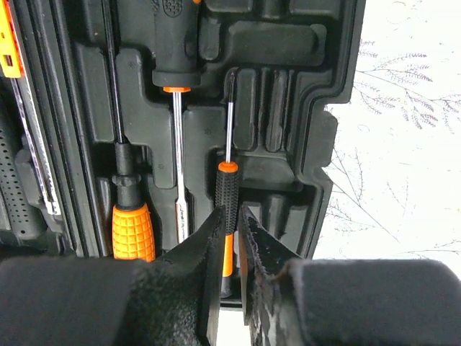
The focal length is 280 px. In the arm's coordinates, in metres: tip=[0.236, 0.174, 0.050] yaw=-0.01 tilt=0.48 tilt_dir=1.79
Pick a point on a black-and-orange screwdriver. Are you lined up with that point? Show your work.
Black-and-orange screwdriver: at (226, 197)
Where the gripper would land: (236, 194)
Gap right in the image ≈ -0.005 m
Gap up in the image ≈ -0.001 m
Image right, in the arm's axes = (cos(yaw), sin(yaw)) = (cos(-0.01), sin(-0.01)) = (1.000, -0.010)
Image up, in the arm's axes = (-sin(yaw), cos(yaw)) = (0.010, 1.000)
Move = gap right · image right + gap up · image up = -0.005 · (1.000, -0.010) + (-0.001) · (0.010, 1.000) = (-0.005, -0.001) m
Target = tip + move = (0.236, 0.174) + (-0.005, -0.001) = (0.231, 0.173) m
Length of the move = √((-0.005)² + (-0.001)²) = 0.005 m
Lined up (within 0.02 m)? 0.005 < 0.02, so yes
